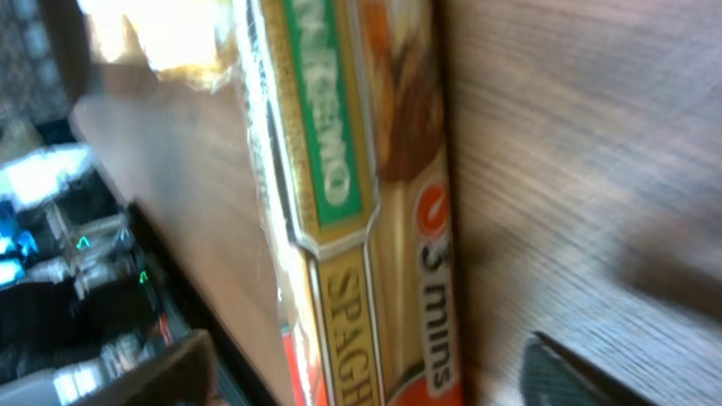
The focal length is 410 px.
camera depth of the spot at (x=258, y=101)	4.1 in
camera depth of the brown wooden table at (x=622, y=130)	3.7 in
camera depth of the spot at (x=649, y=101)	3.5 in
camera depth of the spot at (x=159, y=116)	13.9 in
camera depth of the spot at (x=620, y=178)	3.8 in
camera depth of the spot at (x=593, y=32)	3.6 in
